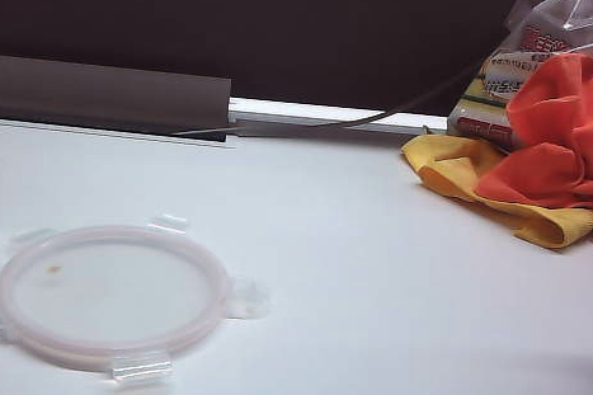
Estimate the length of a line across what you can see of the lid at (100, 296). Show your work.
Actual span ~ 15.6 cm
Endpoints: (5, 320), (222, 266)
Span in the image = sqrt((222 - 5)**2 + (320 - 266)**2) = 224 px
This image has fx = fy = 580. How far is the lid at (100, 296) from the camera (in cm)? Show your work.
Depth = focal length * actual span / span in the image = 580 * 15.6 / 224 = 40.4 cm
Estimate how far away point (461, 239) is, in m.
0.52
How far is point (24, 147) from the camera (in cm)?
62.8
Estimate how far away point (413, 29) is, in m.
0.72
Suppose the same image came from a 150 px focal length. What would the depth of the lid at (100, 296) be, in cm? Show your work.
Depth = focal length * actual span / span in the image = 150 * 15.6 / 224 = 10.4 cm
